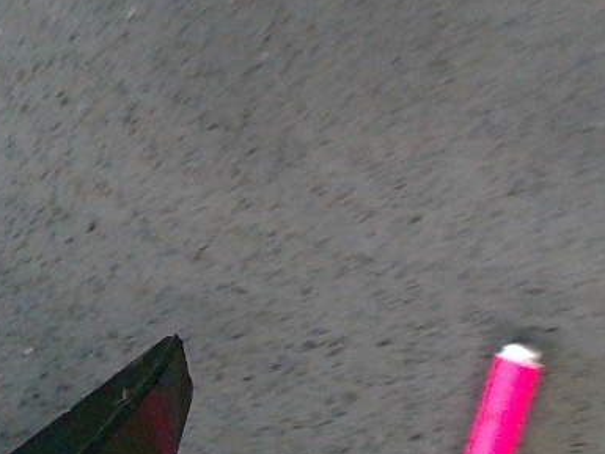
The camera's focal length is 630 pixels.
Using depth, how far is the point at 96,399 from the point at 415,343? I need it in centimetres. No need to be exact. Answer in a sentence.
distance from the point at 96,399 to the point at 415,343 is roughly 15cm
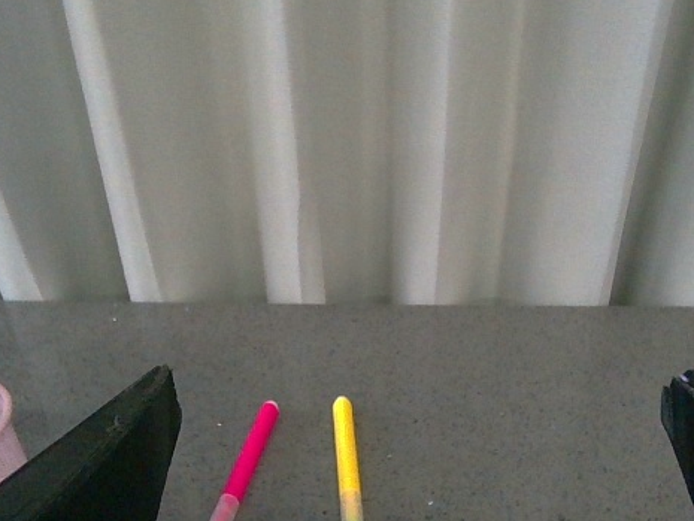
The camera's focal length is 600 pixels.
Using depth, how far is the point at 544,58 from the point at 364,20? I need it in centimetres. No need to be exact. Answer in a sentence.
distance from the point at 544,58 to the point at 364,20 is roughly 17cm
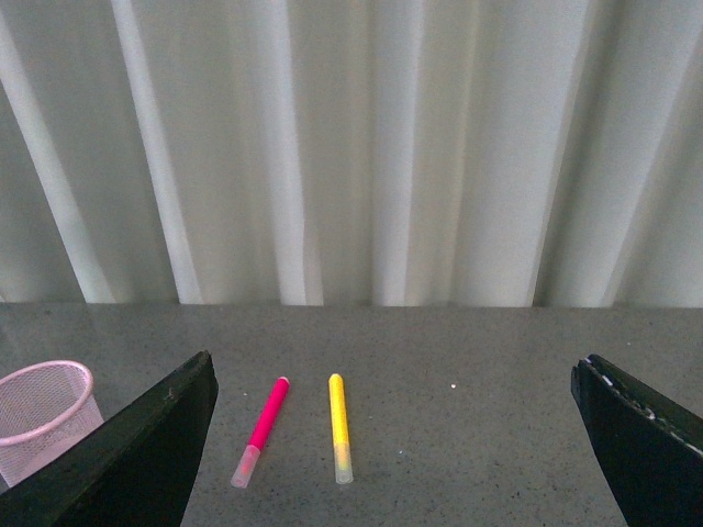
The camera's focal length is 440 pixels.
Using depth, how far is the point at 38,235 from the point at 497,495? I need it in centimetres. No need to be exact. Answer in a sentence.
distance from the point at 38,235 to the point at 497,495 is roughly 69cm
